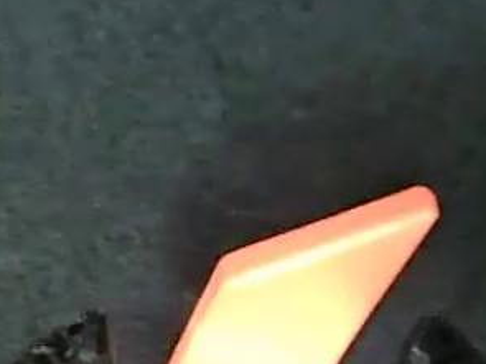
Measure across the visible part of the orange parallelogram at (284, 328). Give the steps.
Actual span ≈ 2.7 cm
Endpoints: (211, 278), (335, 363)
Apparent span = √((335 - 211)² + (363 - 278)²) = 150 px
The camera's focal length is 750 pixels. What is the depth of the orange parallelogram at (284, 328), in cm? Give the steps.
Depth = focal length × actual span / apparent span = 750 × 2.7 / 150 = 13.5 cm
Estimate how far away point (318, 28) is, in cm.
10.7
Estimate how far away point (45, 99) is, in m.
0.12
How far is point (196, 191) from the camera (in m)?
0.12
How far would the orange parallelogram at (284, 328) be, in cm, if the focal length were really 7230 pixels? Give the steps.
Depth = focal length × actual span / apparent span = 7230 × 2.7 / 150 = 130.1 cm
